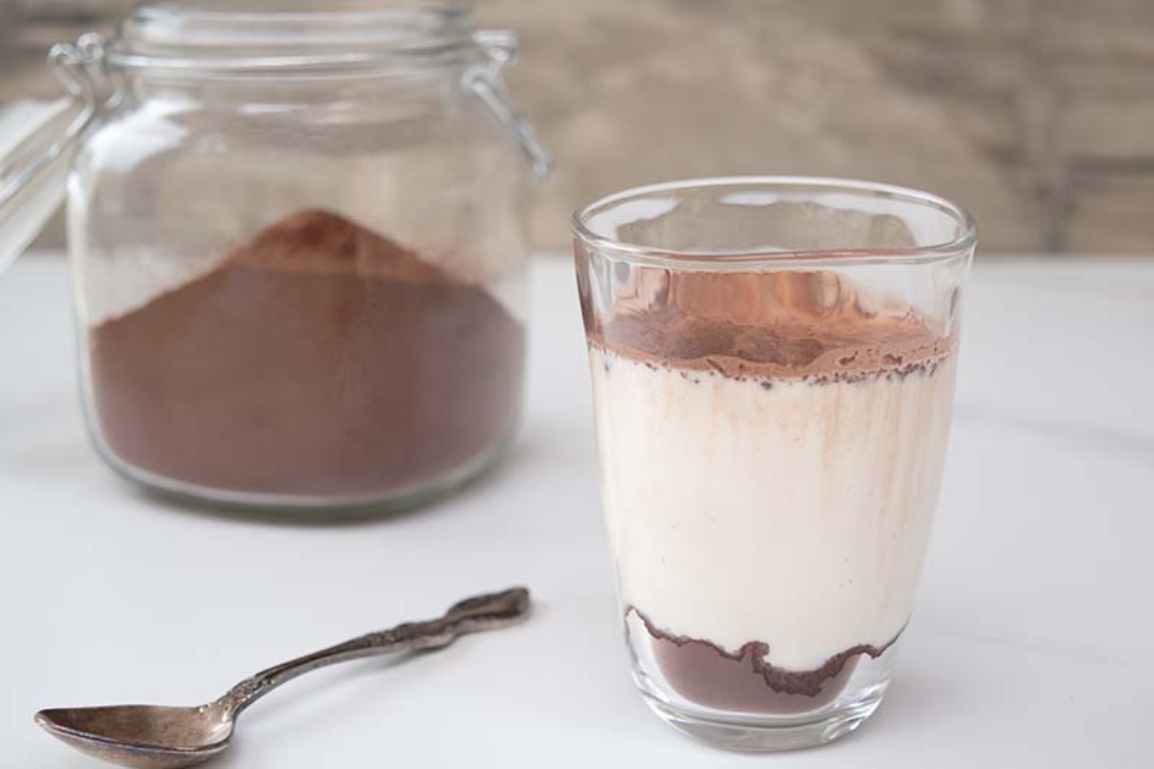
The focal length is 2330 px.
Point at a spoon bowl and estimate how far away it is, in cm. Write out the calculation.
Location: (142, 733)
Opposite edges: (36, 722), (230, 737)
Span in pixels = √((230 - 36)² + (737 - 722)²) = 195 px
Physical span ≈ 3.7 cm
Depth = focal length × physical span / span in pixels = 2330 × 3.7 / 195 = 44.2 cm
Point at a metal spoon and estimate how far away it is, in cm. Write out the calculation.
Location: (222, 713)
Opposite edges: (75, 748), (525, 600)
Span in pixels = √((525 - 75)² + (748 - 600)²) = 474 px
Physical span ≈ 9.0 cm
Depth = focal length × physical span / span in pixels = 2330 × 9.0 / 474 = 44.2 cm
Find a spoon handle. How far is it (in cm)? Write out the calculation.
Location: (388, 642)
Opposite edges: (215, 703), (527, 599)
Span in pixels = √((527 - 215)² + (703 - 599)²) = 329 px
Physical span ≈ 6.8 cm
Depth = focal length × physical span / span in pixels = 2330 × 6.8 / 329 = 48.2 cm
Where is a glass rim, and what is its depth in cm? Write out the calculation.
Location: (782, 253)
Opposite edges: (571, 227), (975, 227)
Span in pixels = 975 - 571 = 404 px
Physical span ≈ 7.4 cm
Depth = focal length × physical span / span in pixels = 2330 × 7.4 / 404 = 42.7 cm
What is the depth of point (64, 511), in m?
0.56
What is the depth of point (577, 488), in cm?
58.0
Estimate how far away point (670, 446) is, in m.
0.43
